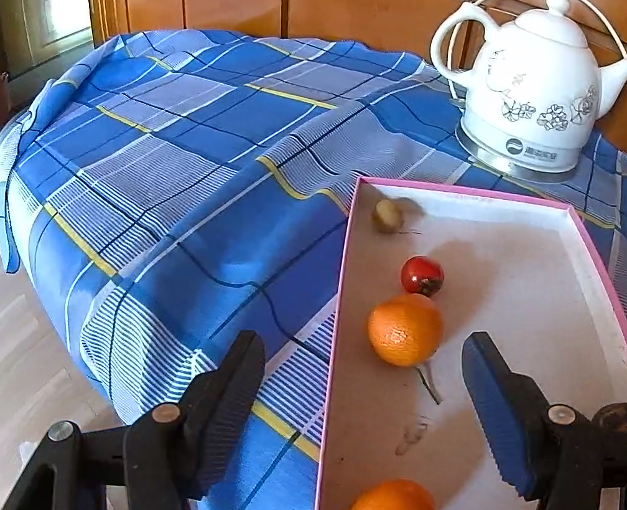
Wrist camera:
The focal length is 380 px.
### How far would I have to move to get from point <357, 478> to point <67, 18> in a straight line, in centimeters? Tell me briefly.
Point <357, 478> and point <67, 18> are 418.7 cm apart.

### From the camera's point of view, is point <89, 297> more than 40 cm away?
No.

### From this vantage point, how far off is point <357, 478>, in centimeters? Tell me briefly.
Point <357, 478> has a depth from the camera of 16.3 cm.

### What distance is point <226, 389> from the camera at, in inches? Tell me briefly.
The camera is separated from point <226, 389> by 3.5 in.

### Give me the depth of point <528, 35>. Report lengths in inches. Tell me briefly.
The camera is separated from point <528, 35> by 11.1 in.

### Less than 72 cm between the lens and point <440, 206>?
Yes.

